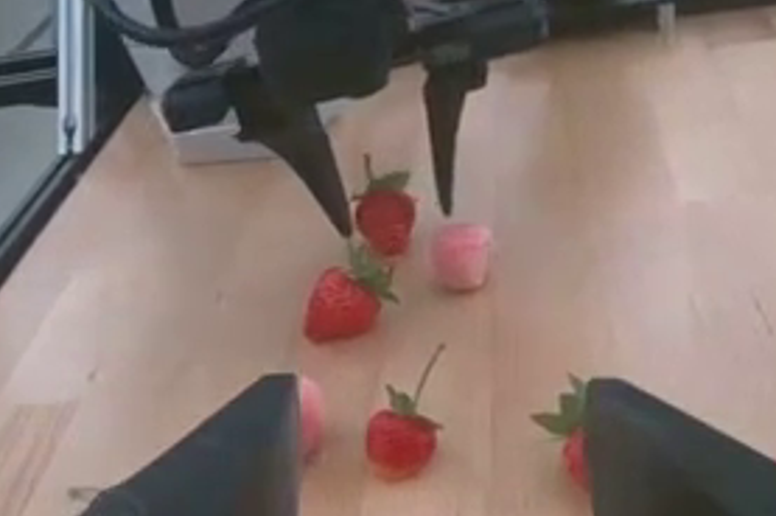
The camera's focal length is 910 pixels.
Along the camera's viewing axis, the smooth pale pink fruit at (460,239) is 0.430 m out.
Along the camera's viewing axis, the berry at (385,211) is 0.467 m out.
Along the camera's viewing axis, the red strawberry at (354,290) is 0.416 m out.
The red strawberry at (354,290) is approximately 0.032 m in width.
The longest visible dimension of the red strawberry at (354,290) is 0.047 m.
